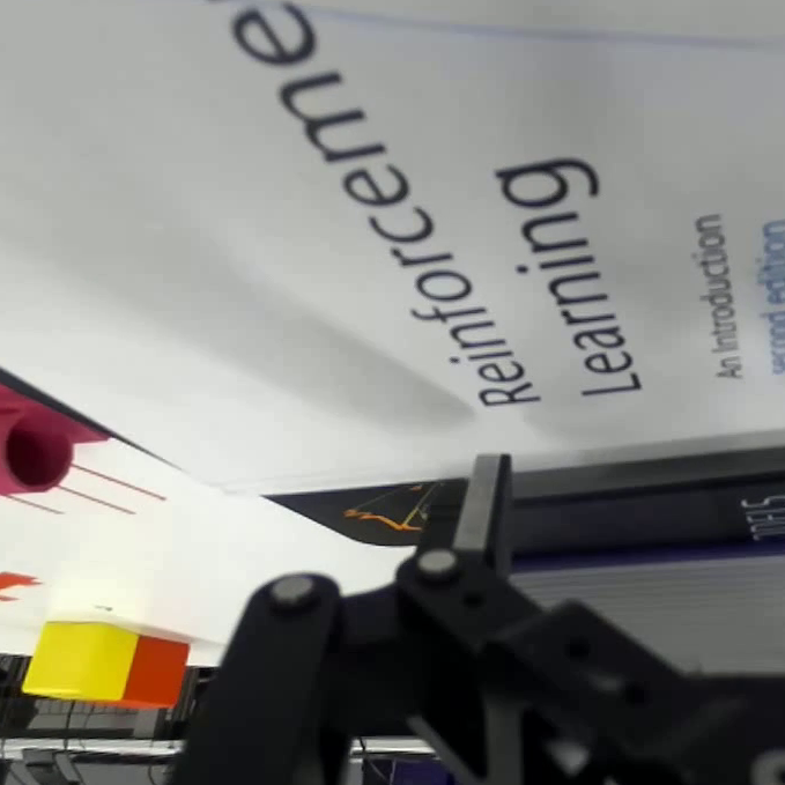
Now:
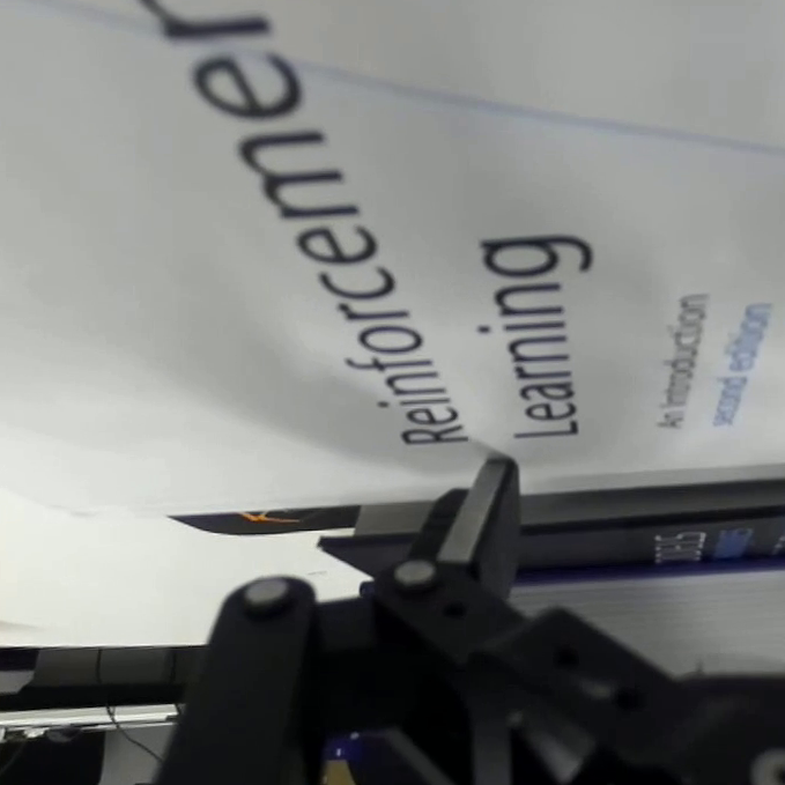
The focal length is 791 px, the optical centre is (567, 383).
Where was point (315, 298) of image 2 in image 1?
[368, 245]
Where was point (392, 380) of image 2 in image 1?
[456, 332]
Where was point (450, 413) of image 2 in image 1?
[516, 368]
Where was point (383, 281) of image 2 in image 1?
[422, 222]
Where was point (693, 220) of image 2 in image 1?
[680, 129]
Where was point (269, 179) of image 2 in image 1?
[309, 124]
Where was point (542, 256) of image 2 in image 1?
[553, 182]
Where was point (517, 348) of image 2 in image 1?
[557, 289]
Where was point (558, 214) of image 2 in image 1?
[557, 136]
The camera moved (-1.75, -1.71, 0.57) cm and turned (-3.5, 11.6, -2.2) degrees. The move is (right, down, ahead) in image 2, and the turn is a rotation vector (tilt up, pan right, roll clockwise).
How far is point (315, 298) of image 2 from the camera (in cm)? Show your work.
Match in image 1: (368, 245)
Lens distortion: small
Without the rotation = (368, 245) rotated by (3.5, -11.6, 2.2) degrees = (189, 170)
Disparity in y = 170 − 298 = -128 px
Pixels from centre = 170 − 383 = -213 px
Depth = (focal length × move down − pixels from centre × move ahead) ÷ disparity = (791 × (-1.71) − (-213) × 0.57) ÷ (-128) = (-1352.61 − (-121.41)) ÷ (-128) = -1231.2 ÷ (-128) = 9.6 cm
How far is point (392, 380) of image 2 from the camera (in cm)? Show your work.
Match in image 1: (456, 332)
Lens distortion: small
Without the rotation = (456, 332) rotated by (3.5, -11.6, 2.2) degrees = (287, 272)
Disparity in y = 272 − 380 = -108 px
Pixels from centre = 272 − 383 = -111 px
Depth = (focal length × move down − pixels from centre × move ahead) ÷ disparity = (791 × (-1.71) − (-111) × 0.57) ÷ (-108) = (-1352.61 − (-63.27)) ÷ (-108) = -1289.34 ÷ (-108) = 11.9 cm
